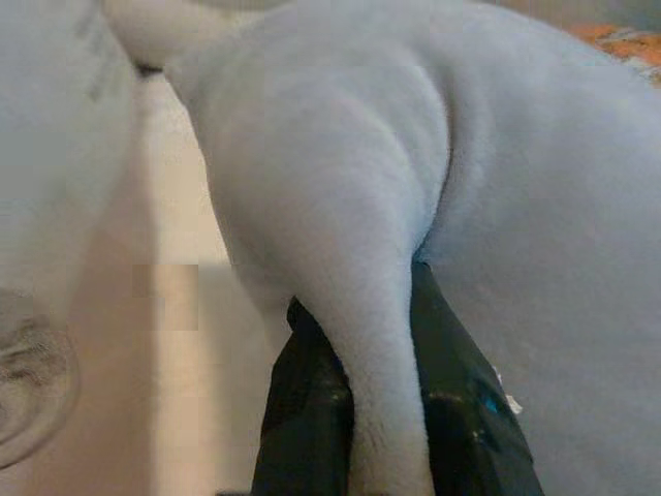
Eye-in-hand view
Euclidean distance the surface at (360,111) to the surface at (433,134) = 17 millimetres
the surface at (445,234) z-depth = 92 millimetres
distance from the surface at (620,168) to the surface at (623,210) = 10 millimetres
